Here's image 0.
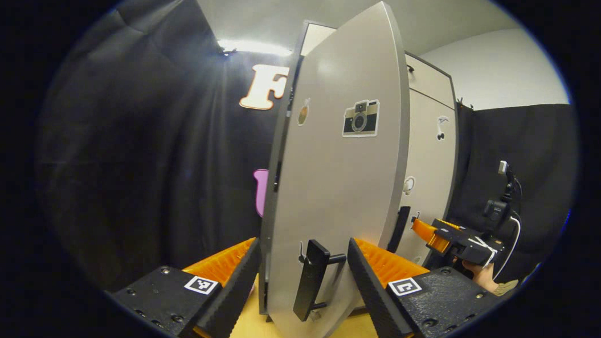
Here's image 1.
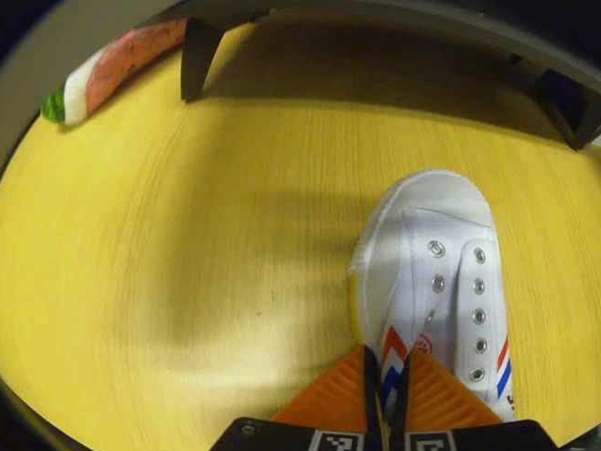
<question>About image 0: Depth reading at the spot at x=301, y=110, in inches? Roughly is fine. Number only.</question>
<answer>12</answer>
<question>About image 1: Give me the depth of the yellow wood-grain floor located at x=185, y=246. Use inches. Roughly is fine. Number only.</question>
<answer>8</answer>
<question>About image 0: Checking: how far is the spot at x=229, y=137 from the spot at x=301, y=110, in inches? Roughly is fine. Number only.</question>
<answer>24</answer>
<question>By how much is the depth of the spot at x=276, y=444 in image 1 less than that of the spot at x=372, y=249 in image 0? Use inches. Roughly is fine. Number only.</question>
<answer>2</answer>
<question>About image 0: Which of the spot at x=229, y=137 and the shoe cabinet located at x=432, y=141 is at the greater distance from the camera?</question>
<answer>spot at x=229, y=137</answer>
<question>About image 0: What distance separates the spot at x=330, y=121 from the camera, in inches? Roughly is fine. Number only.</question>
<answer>8</answer>
